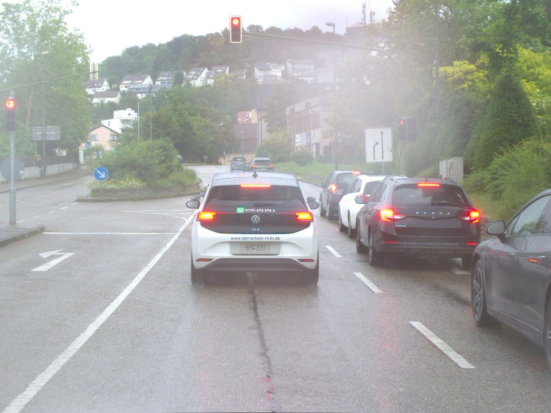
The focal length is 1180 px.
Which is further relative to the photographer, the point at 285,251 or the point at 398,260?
the point at 398,260

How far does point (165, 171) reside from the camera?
51.4m

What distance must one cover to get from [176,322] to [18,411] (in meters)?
4.68

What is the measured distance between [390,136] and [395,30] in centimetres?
2001

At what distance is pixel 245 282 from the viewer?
15.9m

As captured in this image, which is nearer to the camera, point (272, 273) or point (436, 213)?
point (272, 273)

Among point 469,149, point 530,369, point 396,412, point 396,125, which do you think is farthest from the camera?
point 396,125

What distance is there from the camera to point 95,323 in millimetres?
12076

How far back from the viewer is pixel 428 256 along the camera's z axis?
19051 millimetres

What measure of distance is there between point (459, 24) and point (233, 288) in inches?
2129

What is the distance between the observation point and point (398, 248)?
61.6 feet

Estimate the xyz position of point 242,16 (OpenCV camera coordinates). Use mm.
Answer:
(-1186, -6781, 42219)

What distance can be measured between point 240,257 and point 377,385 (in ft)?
22.7

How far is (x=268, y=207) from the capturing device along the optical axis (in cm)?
1553

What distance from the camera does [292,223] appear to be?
1554 cm

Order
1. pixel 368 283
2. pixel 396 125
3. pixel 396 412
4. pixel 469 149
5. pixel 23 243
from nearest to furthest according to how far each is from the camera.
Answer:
pixel 396 412 < pixel 368 283 < pixel 23 243 < pixel 469 149 < pixel 396 125

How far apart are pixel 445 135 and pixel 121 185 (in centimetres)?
1362

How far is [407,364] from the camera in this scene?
9.80 m

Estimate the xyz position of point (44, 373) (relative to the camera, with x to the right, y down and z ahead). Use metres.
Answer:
(-1.81, 1.30, 9.21)

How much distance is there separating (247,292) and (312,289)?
914 millimetres

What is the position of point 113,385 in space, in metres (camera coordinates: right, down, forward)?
(-1.19, 1.31, 8.67)

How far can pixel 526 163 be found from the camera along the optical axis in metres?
34.1

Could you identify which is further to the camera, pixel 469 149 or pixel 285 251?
pixel 469 149
